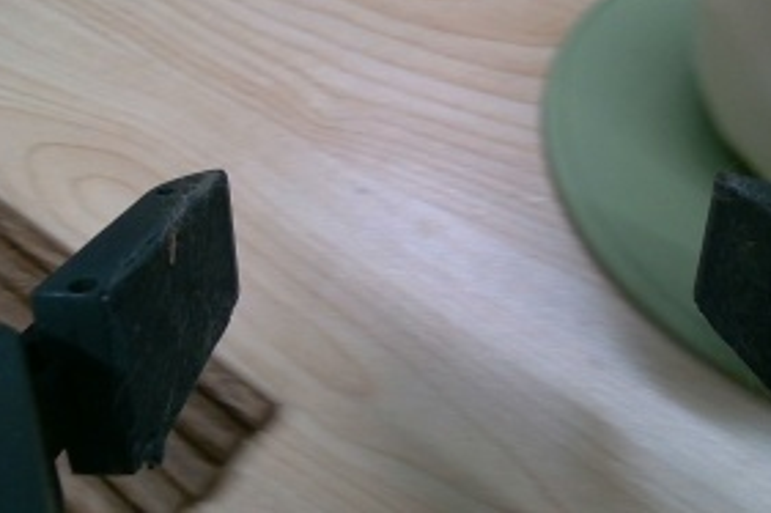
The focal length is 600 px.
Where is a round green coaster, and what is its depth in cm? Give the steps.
Position in the image: (637, 149)
Edge pixels: (569, 213), (741, 167)
Span in pixels = sqrt((741 - 569)**2 + (213 - 167)**2) = 178 px
Real span ~ 4.7 cm
Depth = focal length * real span / span in pixels = 600 * 4.7 / 178 = 15.8 cm
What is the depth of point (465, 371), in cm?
13.1
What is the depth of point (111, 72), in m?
0.193
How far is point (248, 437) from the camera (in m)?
0.125
